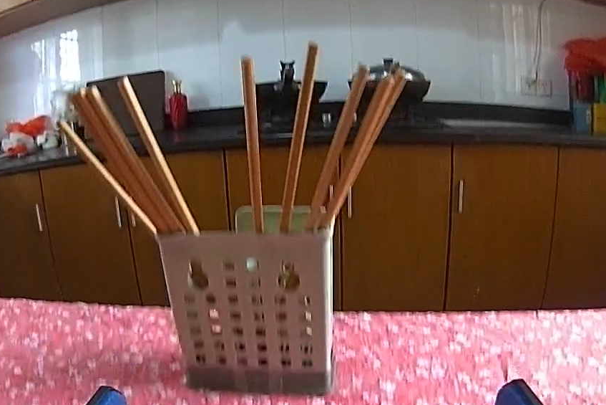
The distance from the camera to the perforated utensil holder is 332 mm.
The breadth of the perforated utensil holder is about 128 mm.
